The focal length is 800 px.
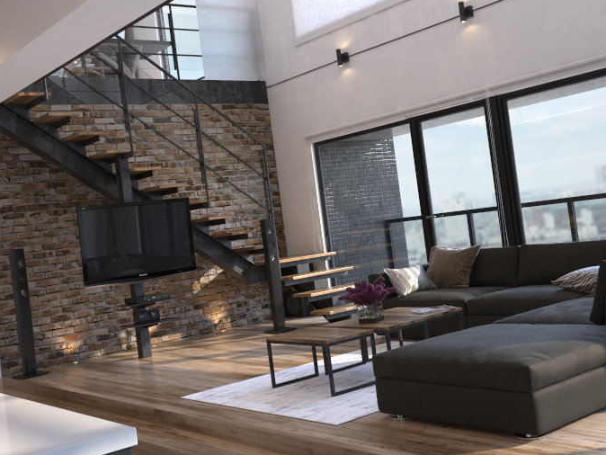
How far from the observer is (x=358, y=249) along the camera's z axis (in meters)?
9.08

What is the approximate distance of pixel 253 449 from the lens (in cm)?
438

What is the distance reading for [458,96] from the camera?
7645mm

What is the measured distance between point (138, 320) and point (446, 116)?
142 inches

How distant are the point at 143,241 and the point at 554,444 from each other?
4.98m

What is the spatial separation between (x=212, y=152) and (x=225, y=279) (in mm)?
1787

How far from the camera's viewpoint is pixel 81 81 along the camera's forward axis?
7.36 metres

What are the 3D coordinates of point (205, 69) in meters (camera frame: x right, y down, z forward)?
(-1.15, -1.86, 9.33)

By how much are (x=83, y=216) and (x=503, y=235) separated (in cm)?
391

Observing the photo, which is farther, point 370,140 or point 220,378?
point 370,140

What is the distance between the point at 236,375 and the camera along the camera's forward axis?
6.16 metres

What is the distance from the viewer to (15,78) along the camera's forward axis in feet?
16.2

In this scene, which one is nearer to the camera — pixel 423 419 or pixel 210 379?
pixel 423 419

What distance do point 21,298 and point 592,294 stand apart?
4.99m

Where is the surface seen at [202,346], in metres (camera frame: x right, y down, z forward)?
(-1.01, 1.20, 8.04)

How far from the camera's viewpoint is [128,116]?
7.59 meters

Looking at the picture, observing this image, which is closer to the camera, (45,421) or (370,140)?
(45,421)

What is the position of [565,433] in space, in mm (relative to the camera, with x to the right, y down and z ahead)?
(1179, 926, 3643)

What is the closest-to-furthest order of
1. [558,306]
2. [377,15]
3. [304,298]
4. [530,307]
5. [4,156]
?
1. [558,306]
2. [530,307]
3. [4,156]
4. [377,15]
5. [304,298]

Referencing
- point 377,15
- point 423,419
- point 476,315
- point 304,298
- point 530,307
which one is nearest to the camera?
point 423,419

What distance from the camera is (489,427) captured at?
12.3 feet

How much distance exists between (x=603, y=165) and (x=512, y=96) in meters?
1.07

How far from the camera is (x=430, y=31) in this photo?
7.88 metres
